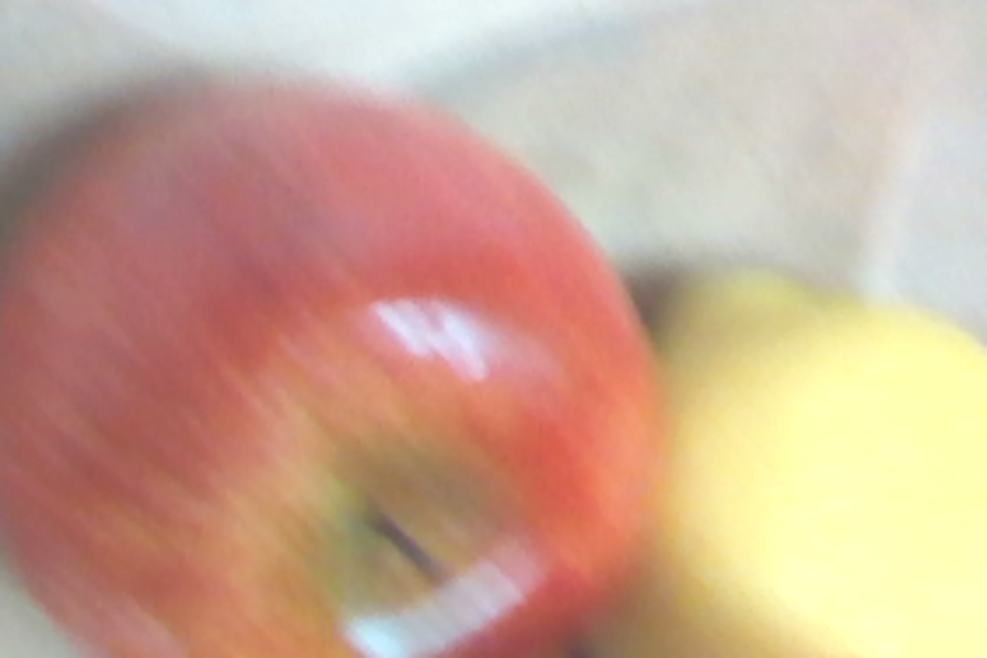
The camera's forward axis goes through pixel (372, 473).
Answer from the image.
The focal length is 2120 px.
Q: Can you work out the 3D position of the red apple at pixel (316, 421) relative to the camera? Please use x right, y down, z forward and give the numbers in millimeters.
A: (-6, -5, 213)
